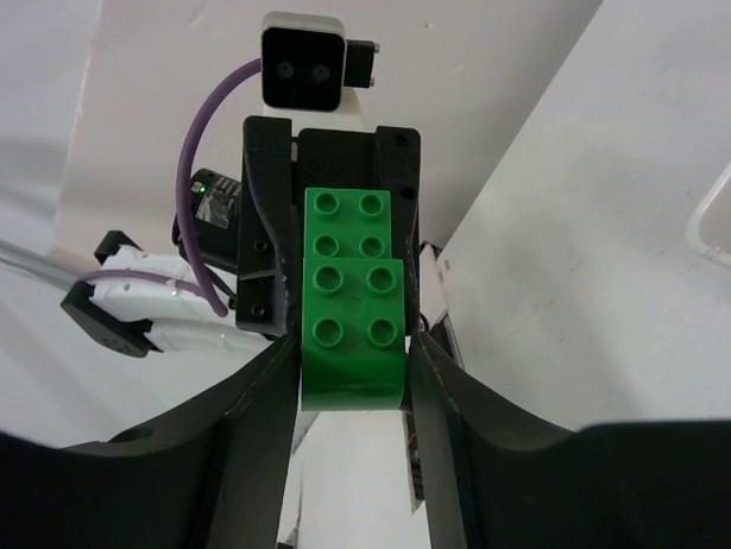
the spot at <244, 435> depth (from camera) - 8.0 cm
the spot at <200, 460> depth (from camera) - 6.0 cm
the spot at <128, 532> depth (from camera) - 4.9 cm
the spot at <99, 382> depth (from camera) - 95.5 cm
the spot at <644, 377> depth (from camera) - 29.0 cm
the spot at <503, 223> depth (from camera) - 55.6 cm
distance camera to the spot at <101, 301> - 44.5 cm
